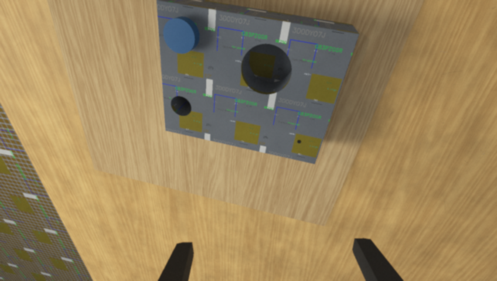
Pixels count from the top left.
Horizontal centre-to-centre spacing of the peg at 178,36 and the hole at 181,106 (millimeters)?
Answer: about 86 millimeters
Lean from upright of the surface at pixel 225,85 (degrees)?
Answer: about 90 degrees
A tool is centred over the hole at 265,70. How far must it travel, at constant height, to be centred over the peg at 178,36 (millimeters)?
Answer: about 94 millimeters
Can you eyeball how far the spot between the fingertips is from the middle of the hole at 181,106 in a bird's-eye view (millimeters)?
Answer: about 138 millimeters
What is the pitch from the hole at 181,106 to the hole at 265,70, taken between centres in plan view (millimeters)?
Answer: about 116 millimeters
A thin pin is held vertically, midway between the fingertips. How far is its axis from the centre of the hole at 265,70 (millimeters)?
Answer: about 51 millimeters
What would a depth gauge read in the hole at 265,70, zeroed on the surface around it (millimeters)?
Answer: about 40 millimeters
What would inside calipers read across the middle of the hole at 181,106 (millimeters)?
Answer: about 27 millimeters
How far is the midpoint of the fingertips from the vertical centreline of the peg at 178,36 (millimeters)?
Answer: about 141 millimeters
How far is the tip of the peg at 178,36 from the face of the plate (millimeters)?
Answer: about 13 millimeters
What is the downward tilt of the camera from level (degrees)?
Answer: about 55 degrees
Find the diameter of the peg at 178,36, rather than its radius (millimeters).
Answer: about 34 millimeters
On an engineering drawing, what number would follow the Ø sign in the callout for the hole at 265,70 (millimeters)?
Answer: about 54 millimeters
